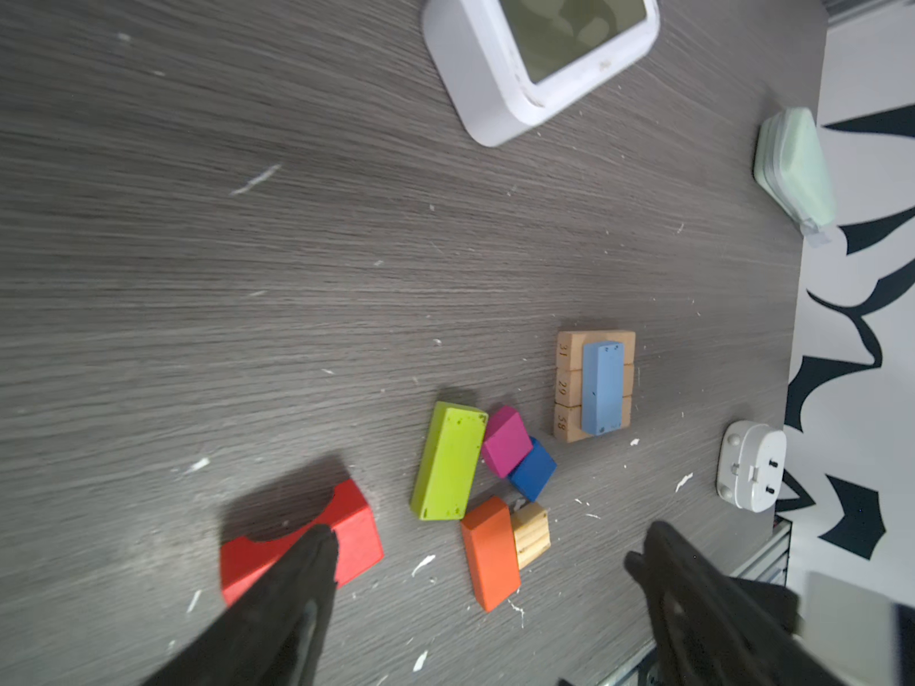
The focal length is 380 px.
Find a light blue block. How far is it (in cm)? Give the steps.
Location: (604, 355)
Edges: (601, 434), (603, 341)
Span in the image = sqrt((603 - 601)**2 + (434 - 341)**2) = 93 px
Real span ~ 6.2 cm
Depth = focal length * real span / span in the image = 380 * 6.2 / 93 = 25.3 cm
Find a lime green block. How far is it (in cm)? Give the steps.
Location: (451, 453)
Edges: (422, 457), (474, 470)
Span in the image = sqrt((474 - 422)**2 + (470 - 457)**2) = 54 px
Real span ~ 3.2 cm
Depth = focal length * real span / span in the image = 380 * 3.2 / 54 = 22.5 cm
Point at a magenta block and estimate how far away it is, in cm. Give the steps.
Location: (508, 446)
Edges: (485, 460), (523, 422)
Span in the image = sqrt((523 - 485)**2 + (460 - 422)**2) = 54 px
Real span ~ 3.3 cm
Depth = focal length * real span / span in the image = 380 * 3.3 / 54 = 23.2 cm
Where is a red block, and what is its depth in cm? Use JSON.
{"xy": [249, 555], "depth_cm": 15.9}
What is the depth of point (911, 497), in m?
0.511
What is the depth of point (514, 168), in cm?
24.1
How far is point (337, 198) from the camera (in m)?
0.183
